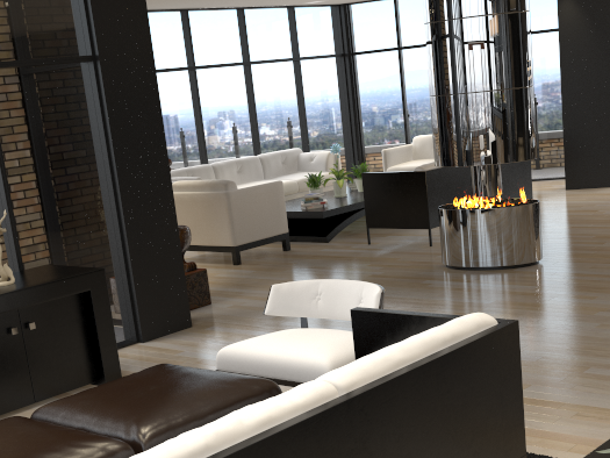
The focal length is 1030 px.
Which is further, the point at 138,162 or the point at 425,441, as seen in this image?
the point at 138,162

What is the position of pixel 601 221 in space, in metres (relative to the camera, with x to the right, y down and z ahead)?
(3.07, -0.07, 10.67)

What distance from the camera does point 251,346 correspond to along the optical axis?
5231 millimetres

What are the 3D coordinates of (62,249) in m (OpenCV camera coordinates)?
(-1.67, 0.14, 7.11)

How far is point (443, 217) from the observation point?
8.97 meters

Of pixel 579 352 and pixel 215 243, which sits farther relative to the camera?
pixel 215 243

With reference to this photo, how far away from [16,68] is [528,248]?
4.35m

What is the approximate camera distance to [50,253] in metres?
7.03

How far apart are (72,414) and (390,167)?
9.67 m

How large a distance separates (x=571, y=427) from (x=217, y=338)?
3.20 metres

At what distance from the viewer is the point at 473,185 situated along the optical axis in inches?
350

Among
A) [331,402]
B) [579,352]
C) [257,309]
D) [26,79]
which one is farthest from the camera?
[257,309]

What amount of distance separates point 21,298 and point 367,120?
10126 mm

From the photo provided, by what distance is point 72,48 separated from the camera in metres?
7.18

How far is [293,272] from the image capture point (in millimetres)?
9686

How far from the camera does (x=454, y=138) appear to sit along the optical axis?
28.6 ft

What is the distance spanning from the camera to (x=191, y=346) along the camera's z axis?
7220 mm

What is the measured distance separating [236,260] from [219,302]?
178 cm

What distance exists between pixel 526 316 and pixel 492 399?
10.9 ft

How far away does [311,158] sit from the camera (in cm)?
1402

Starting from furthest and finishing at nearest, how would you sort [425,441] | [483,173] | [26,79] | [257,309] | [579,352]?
[483,173] → [257,309] → [26,79] → [579,352] → [425,441]

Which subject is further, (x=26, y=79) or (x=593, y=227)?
(x=593, y=227)

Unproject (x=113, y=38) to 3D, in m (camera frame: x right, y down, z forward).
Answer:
(-1.32, -1.30, 7.31)
